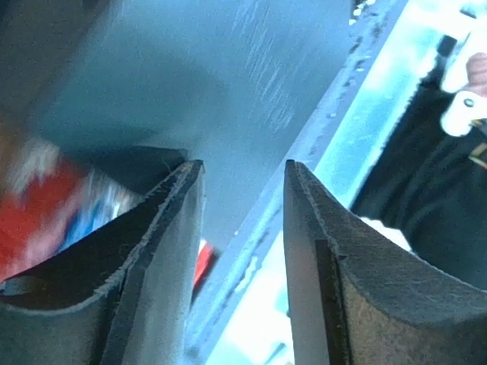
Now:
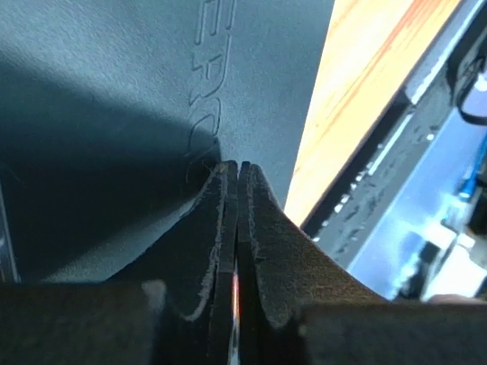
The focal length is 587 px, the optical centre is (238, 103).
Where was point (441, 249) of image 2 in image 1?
[458, 40]
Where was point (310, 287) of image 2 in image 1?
on the gripper
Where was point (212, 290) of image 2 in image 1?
on the gripper
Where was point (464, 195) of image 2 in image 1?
out of view
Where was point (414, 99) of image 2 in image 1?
out of view
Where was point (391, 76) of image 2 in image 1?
out of view
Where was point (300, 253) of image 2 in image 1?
on the gripper
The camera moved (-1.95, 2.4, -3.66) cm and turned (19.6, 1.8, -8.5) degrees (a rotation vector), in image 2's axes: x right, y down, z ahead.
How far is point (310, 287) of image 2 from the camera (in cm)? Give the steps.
Match in image 1: it moves with the camera, so can't triangulate
Depth ≈ 7.5 cm
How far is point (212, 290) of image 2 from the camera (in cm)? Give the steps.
Match in image 1: it moves with the camera, so can't triangulate
Depth ≈ 7.2 cm
